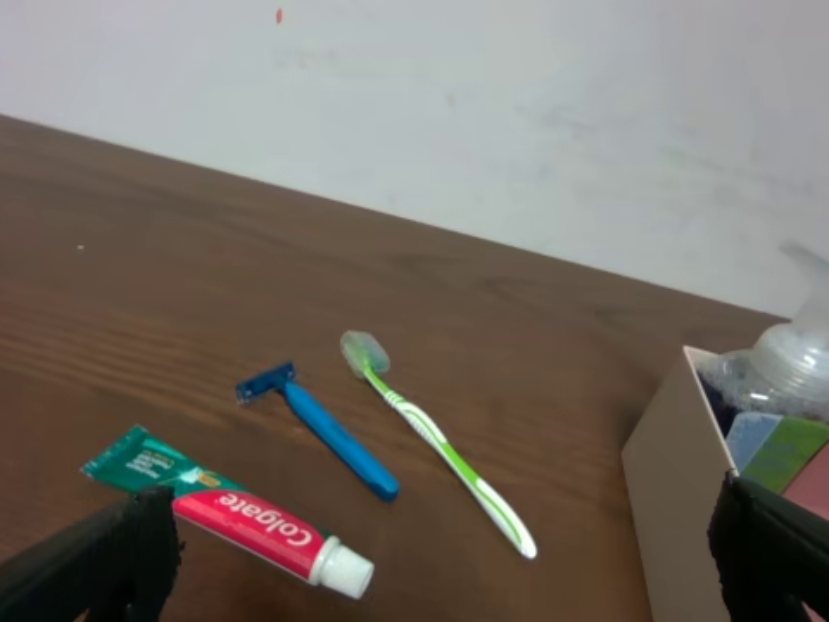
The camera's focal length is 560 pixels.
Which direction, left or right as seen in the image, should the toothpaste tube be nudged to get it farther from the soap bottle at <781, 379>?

Left

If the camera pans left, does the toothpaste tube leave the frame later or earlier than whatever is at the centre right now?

Later

